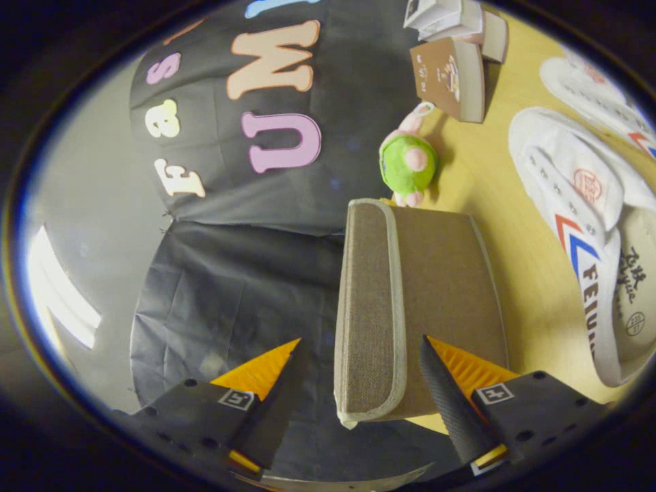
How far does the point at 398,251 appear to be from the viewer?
0.216 m

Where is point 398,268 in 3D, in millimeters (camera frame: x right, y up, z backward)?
(66, -25, -204)

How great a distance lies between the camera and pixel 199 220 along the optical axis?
1.223m

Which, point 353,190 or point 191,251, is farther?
point 191,251

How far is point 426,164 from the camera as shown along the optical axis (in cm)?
34.6

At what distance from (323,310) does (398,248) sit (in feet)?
2.337

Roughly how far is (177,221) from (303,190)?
0.927m

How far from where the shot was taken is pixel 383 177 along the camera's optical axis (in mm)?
438

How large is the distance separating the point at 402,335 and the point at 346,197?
2.808 ft

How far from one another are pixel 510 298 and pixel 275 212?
41.40 inches

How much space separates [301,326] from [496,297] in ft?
2.476

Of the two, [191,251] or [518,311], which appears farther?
[191,251]

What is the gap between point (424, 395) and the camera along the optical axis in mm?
127

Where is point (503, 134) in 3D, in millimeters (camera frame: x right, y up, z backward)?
(210, 168, -183)

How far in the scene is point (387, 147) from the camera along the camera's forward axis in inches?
15.03

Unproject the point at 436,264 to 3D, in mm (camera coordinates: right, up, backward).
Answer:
(111, -21, -210)

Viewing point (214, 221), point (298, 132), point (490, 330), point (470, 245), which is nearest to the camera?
point (490, 330)

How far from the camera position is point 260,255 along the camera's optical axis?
3.401 ft

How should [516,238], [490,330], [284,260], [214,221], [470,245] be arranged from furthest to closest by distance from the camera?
[214,221]
[284,260]
[470,245]
[516,238]
[490,330]

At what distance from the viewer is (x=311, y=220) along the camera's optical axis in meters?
1.100

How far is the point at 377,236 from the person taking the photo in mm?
230

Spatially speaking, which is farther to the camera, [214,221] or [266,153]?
[214,221]

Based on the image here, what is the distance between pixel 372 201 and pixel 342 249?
0.796m
